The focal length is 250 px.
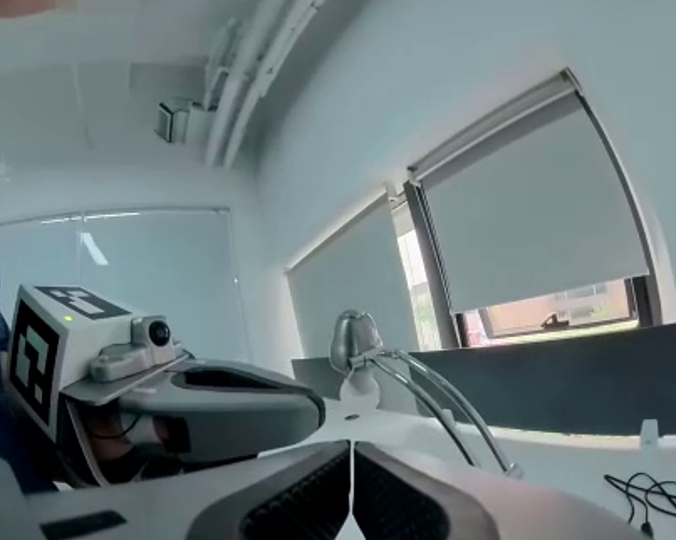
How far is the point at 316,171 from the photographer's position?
1.522 metres

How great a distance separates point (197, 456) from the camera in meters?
0.091

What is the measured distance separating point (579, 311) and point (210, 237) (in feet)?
7.853

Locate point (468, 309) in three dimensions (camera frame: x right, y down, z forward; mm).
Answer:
(510, 141, 903)

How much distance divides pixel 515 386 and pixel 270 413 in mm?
663

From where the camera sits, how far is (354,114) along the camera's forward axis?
123.2 cm

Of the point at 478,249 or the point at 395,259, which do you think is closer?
the point at 478,249

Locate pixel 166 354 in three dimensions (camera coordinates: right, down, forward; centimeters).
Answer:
(-12.0, 5.3, 15.2)

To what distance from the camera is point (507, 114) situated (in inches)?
29.20

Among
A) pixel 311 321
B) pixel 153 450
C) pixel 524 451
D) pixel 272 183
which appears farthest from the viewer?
pixel 272 183

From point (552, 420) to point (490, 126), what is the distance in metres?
0.961

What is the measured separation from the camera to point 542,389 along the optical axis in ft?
1.460

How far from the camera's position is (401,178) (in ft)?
3.807

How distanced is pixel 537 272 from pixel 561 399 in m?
0.436

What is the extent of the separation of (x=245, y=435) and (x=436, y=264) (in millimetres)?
1045

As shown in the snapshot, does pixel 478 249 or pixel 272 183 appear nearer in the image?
pixel 478 249

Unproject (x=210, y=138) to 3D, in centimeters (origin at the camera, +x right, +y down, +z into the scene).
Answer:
(-99.1, -105.4, 185.8)

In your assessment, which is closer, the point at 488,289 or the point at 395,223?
the point at 488,289

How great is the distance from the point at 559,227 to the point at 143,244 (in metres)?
2.384

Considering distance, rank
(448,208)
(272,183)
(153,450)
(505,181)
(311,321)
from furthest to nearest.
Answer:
(272,183), (311,321), (448,208), (505,181), (153,450)

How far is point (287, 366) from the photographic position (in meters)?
1.975

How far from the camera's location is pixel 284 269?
6.997ft

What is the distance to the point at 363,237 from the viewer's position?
4.361 ft
